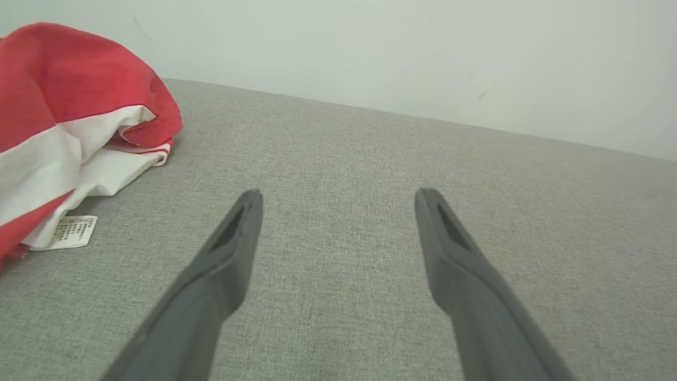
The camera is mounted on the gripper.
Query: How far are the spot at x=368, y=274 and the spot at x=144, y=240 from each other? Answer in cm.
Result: Somewhere around 14.7 centimeters.
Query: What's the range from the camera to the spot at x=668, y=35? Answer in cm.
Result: 59.0 centimeters.
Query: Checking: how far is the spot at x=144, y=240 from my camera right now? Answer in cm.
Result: Around 23.8 centimeters.
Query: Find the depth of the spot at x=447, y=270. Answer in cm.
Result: It's about 8.3 centimeters away.
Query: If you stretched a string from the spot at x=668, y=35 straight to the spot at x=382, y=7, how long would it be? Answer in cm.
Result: Around 47.4 centimeters, point to point.
